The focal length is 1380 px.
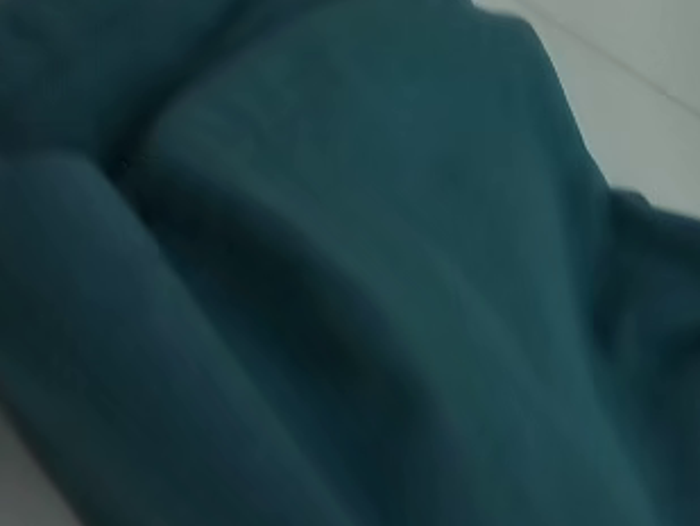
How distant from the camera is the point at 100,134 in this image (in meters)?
0.301

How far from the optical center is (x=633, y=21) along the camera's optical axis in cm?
65.2

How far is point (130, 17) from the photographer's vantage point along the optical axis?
32.7cm

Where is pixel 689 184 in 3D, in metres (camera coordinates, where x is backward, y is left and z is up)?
(-0.636, -0.158, 0.037)

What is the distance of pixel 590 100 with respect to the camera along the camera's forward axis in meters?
0.569

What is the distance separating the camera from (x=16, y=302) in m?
0.226

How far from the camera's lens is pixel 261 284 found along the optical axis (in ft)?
0.894

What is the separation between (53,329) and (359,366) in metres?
0.064

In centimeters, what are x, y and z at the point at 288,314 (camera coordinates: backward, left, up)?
(-27.1, 1.2, -1.0)

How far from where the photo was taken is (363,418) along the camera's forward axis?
26.5 cm

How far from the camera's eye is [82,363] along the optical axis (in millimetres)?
227

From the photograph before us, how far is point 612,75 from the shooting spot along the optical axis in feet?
1.981

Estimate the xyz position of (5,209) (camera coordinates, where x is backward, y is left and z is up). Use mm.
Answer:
(-225, 55, 8)
